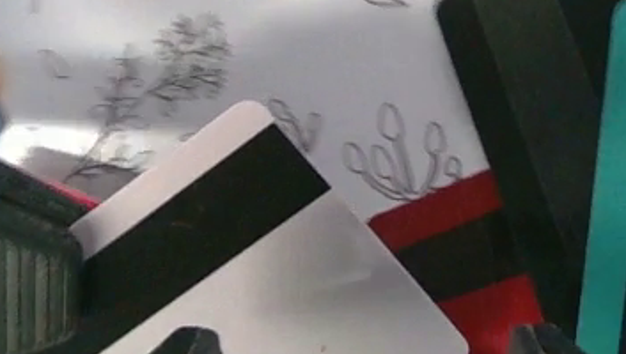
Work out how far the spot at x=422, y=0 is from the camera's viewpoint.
Approx. 4.9 inches.
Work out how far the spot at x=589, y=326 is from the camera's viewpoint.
Approx. 4.4 inches.
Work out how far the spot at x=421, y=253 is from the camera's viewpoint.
Approx. 5.1 inches.
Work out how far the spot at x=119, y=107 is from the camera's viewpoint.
Approx. 6.5 inches.
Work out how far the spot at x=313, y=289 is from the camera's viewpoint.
Approx. 4.4 inches.
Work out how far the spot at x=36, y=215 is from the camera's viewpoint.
Approx. 4.2 inches.
